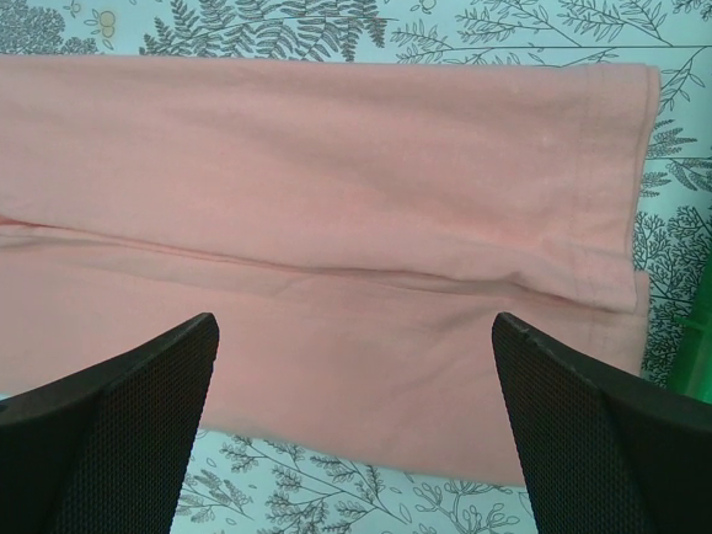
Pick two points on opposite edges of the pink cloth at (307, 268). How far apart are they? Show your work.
Physical span: about 21.3 cm
Edges: (305, 445), (311, 65)
Apparent span = sqrt((311 - 305)^2 + (445 - 65)^2) = 380 px
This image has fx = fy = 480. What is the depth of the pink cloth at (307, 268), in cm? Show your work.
Distance = focal length * physical span / apparent span = 480 * 21.3 / 380 = 26.9 cm
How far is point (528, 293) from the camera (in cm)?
24.4
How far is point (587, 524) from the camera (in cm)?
8.7
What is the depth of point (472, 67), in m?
0.247
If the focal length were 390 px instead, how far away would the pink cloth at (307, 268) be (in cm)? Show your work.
Distance = focal length * physical span / apparent span = 390 * 21.3 / 380 = 21.9 cm
